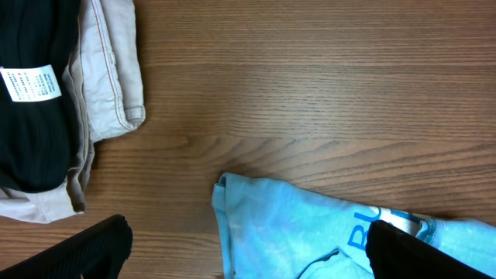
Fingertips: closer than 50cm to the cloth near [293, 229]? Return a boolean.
True
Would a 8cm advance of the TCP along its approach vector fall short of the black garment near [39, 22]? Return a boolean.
True
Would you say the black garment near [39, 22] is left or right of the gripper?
left
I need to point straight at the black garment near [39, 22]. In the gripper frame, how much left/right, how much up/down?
15.5cm left and 6.9cm up
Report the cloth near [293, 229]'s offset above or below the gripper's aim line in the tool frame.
14.9cm down
